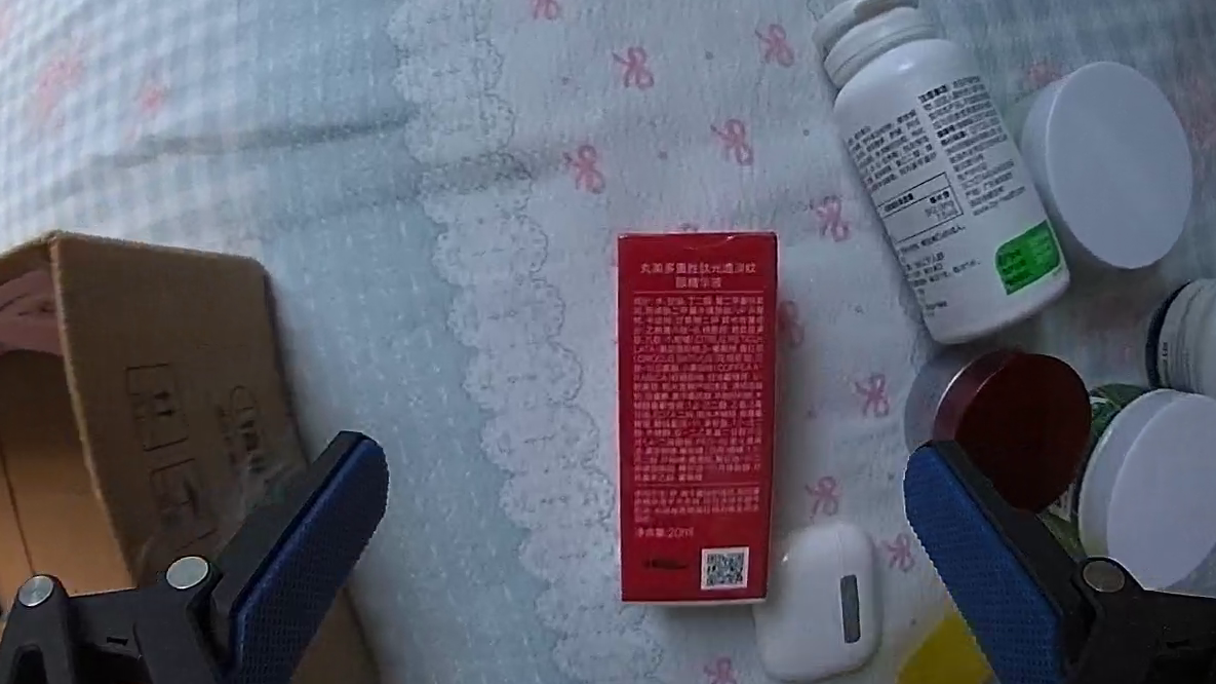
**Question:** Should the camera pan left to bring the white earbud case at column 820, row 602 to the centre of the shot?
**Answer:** No.

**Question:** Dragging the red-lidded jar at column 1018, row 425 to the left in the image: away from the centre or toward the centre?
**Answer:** Toward the centre.

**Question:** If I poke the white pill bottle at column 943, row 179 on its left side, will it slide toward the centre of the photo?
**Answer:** No.

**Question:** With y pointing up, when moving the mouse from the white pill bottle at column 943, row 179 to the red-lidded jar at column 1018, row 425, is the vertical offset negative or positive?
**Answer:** Negative.

